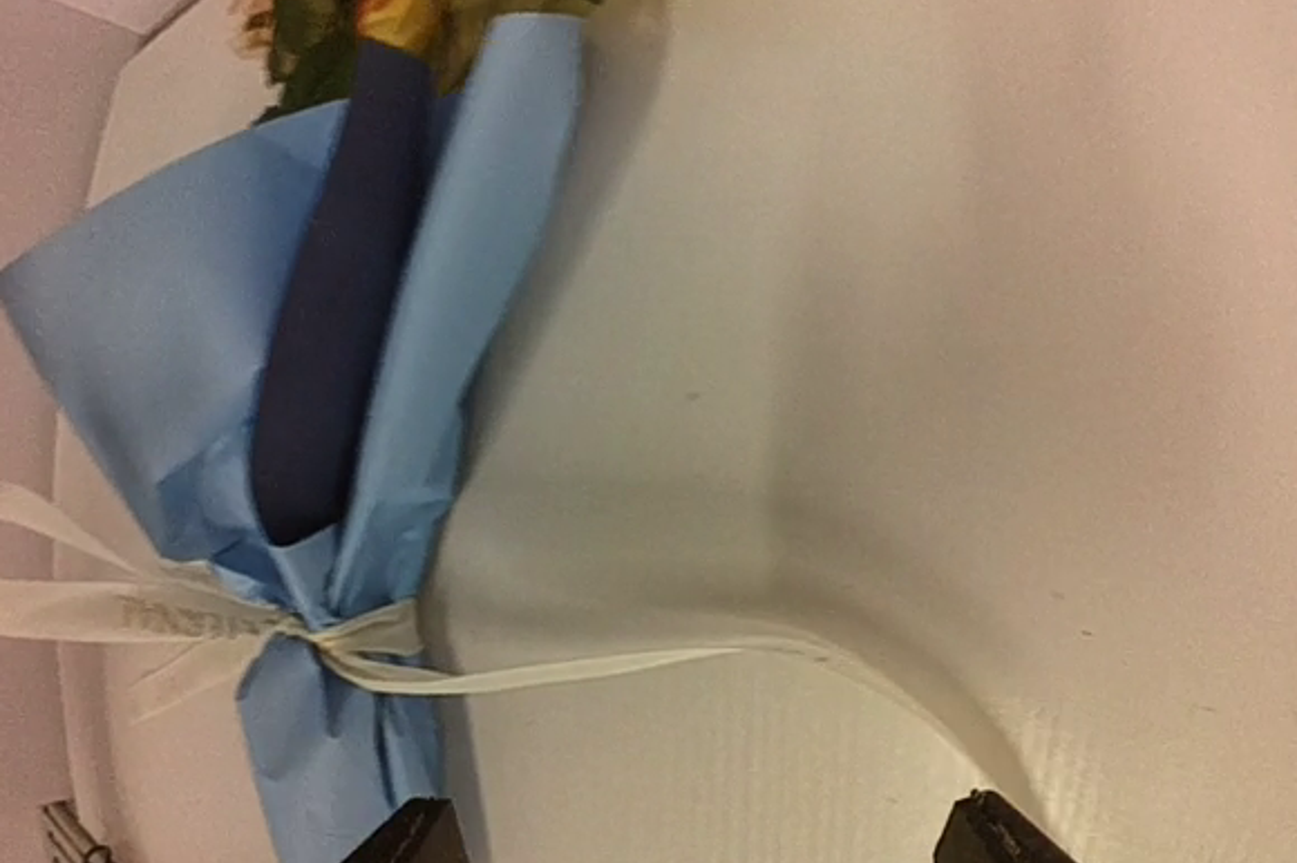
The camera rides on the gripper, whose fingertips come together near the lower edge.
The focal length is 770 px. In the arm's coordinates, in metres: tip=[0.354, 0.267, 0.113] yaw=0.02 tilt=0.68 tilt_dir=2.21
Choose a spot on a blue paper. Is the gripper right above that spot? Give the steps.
Blue paper: at (141, 311)
Spot straight below the gripper: (895, 667)
Gap right in the picture ≈ -0.184 m
Gap up in the picture ≈ 0.099 m
Picture right, in the arm's axes = (cos(yaw), sin(yaw)) = (cos(0.02), sin(0.02)) = (1.000, 0.020)
Picture up, in the arm's axes = (-sin(yaw), cos(yaw)) = (-0.020, 1.000)
Move = gap right × picture right + gap up × picture up = -0.184 × (1.000, 0.020) + 0.099 × (-0.020, 1.000) = (-0.186, 0.095) m
Target = tip + move = (0.354, 0.267) + (-0.186, 0.095) = (0.168, 0.362) m
Length of the move = √((-0.186)² + 0.095²) = 0.209 m
Lined up (within 0.02 m)? 0.209 ≥ 0.02, so no
